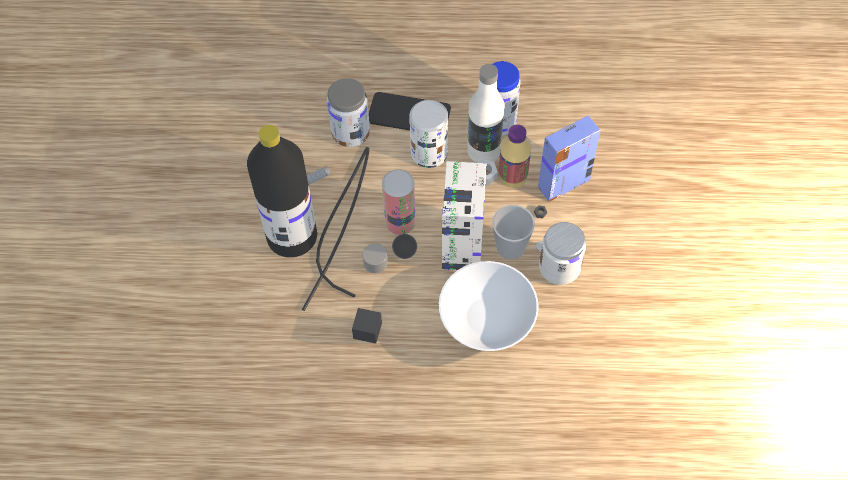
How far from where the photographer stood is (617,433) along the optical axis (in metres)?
1.818

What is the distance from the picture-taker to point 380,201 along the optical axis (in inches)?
79.88

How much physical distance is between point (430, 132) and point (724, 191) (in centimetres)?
53.0

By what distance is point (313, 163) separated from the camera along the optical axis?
2069mm

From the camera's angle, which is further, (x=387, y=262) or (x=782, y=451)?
(x=387, y=262)

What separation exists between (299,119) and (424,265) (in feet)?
1.244

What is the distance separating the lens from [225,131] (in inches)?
82.86

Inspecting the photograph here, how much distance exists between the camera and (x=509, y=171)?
6.546 ft

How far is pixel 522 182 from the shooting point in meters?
2.033

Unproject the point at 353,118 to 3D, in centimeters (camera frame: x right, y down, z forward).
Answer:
(-12.2, -21.0, 200.4)

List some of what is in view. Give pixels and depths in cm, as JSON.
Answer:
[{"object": "cube", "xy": [367, 325], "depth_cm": 187.0}, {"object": "can", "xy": [429, 133], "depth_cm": 196.2}]

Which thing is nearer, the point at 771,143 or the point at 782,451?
the point at 782,451

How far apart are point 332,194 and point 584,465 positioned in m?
0.641

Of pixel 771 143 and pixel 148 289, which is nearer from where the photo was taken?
pixel 148 289

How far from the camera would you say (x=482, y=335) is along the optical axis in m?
1.897

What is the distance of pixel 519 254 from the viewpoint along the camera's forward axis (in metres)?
1.957

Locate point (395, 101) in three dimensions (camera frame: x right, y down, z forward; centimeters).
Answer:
(-5.2, -25.4, 212.3)

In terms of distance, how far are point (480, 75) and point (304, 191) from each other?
34.1 cm
